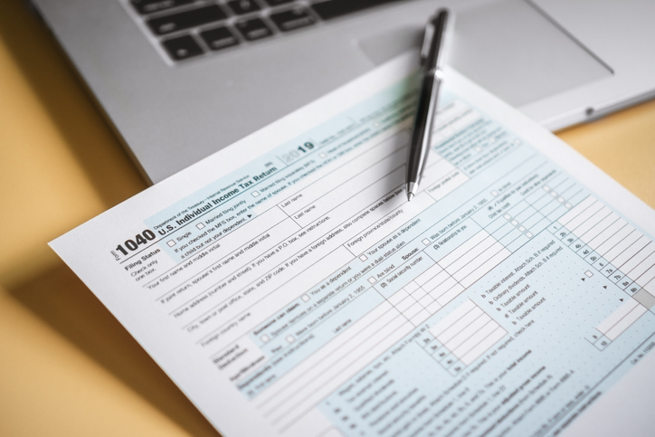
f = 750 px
- Depth reading at the laptop key at [186, 19] in m?
- 0.407m
- Depth reading at the pen clip in m?
- 0.418m
- Depth reading at the pen at [428, 94] in m?
- 0.383m
- Depth reading at the spot at [335, 97] in m?
- 0.389m
